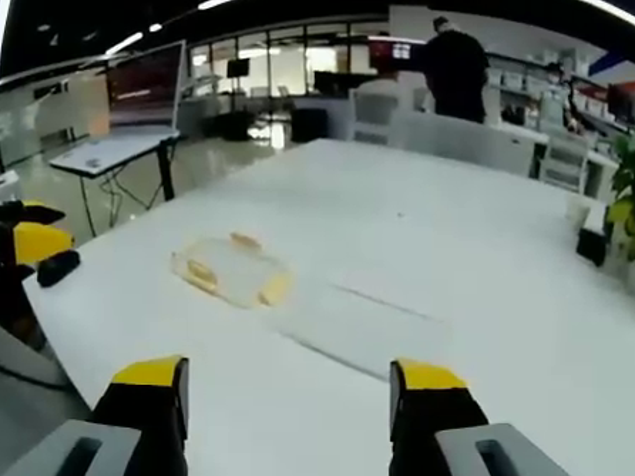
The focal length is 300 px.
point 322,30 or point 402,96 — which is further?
point 322,30

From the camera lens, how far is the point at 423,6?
159.71 inches

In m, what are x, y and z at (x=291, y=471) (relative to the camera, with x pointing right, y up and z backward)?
(-0.015, -0.191, -0.193)

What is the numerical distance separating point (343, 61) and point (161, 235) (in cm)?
569.1

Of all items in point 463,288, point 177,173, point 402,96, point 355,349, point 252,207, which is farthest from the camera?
point 177,173

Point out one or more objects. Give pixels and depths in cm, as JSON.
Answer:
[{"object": "container", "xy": [232, 271], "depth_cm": 43.1}]

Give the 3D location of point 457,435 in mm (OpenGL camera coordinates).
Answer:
(37, -49, -58)

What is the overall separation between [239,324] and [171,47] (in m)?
0.705

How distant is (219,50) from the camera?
5006 mm

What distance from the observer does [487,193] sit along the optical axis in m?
0.745

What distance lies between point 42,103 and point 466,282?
246.45 inches

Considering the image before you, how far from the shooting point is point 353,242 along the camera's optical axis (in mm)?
509

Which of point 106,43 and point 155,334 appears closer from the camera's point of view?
point 155,334

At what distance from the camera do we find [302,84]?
531.5 cm

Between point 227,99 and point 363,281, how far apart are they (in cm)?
538.4

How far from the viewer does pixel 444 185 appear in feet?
2.553

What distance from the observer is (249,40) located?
4.951 metres

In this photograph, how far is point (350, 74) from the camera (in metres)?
4.787
